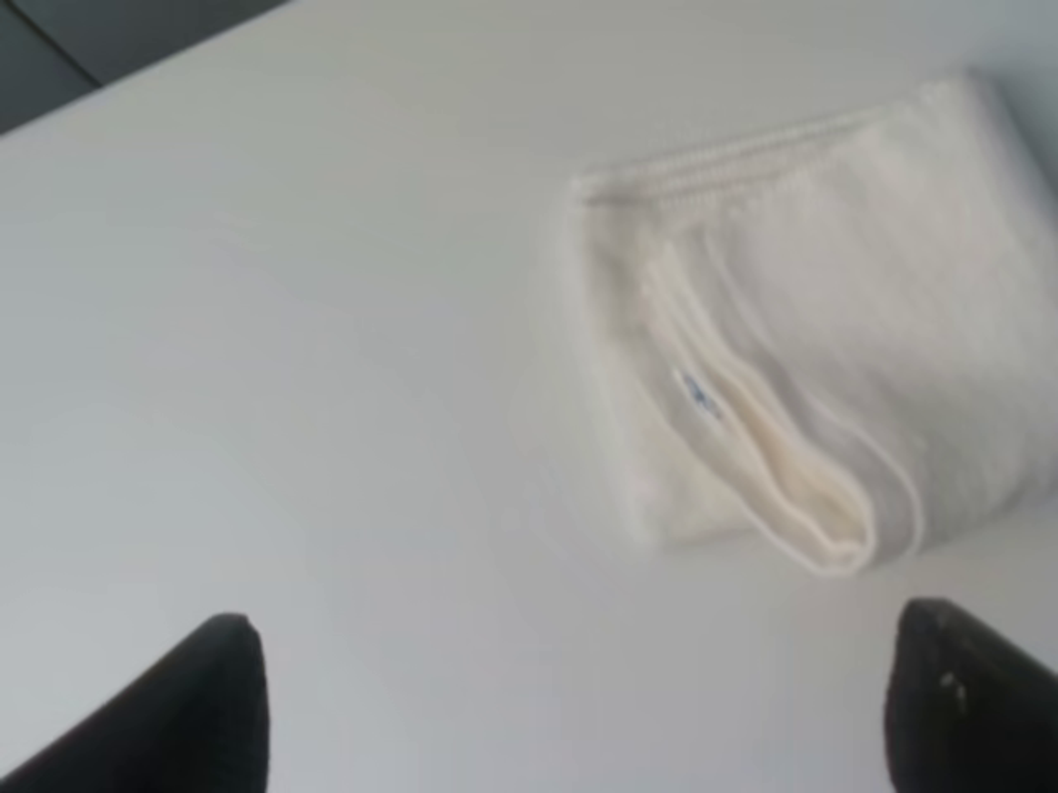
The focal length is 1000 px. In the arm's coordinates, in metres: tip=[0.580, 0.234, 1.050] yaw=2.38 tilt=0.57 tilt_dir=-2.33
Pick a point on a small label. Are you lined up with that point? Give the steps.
Small label: pixel (695, 389)
Spot straight below the gripper: (545, 592)
Offset right in the image: about 0.064 m
Offset up in the image: about 0.084 m
Image right, in the arm's axes = (cos(yaw), sin(yaw)) = (cos(2.38), sin(2.38)) = (-0.724, 0.690)
Image up, in the arm's axes = (-sin(yaw), cos(yaw)) = (-0.690, -0.724)
Move = offset right * image right + offset up * image up = 0.064 * (-0.724, 0.690) + 0.084 * (-0.690, -0.724) = (-0.104, -0.017) m
Target = tip + move = (0.580, 0.234) + (-0.104, -0.017) = (0.476, 0.217) m
Length of the move = sqrt((-0.104)^2 + (-0.017)^2) = 0.105 m
Lined up (within 0.02 m)? 0.105 >= 0.02, so no
